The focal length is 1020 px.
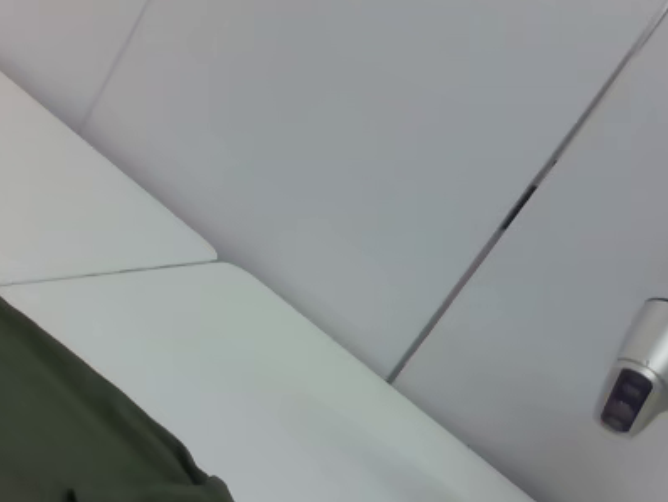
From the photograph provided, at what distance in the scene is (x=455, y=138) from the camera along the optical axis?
33.10 inches

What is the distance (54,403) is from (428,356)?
400 millimetres

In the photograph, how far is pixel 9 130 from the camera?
2.824 feet

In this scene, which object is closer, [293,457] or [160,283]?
[293,457]

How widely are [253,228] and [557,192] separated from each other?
0.260 metres

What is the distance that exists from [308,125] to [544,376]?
0.285 meters

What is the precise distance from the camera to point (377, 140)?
2.832ft

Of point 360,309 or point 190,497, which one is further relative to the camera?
point 360,309

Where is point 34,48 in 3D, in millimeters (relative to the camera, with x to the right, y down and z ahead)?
(-285, -193, 973)

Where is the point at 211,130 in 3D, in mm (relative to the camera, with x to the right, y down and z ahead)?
(-109, -107, 916)

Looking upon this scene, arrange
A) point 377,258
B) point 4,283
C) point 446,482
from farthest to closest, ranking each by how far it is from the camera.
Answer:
point 377,258
point 446,482
point 4,283

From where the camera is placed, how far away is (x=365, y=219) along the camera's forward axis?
2.856ft

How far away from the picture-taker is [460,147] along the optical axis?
84.0 centimetres

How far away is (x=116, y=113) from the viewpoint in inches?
37.33

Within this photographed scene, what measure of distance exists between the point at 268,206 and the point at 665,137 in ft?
1.054

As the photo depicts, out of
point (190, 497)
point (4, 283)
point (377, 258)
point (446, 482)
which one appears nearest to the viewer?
point (190, 497)

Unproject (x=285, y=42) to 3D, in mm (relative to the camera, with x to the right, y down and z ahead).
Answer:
(-42, -177, 887)

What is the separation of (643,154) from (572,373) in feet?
0.569

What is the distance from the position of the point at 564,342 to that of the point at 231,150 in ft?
1.073

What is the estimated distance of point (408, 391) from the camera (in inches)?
33.96

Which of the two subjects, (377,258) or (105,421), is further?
(377,258)

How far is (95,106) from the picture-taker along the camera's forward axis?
37.62 inches

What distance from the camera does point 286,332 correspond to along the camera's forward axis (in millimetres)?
829
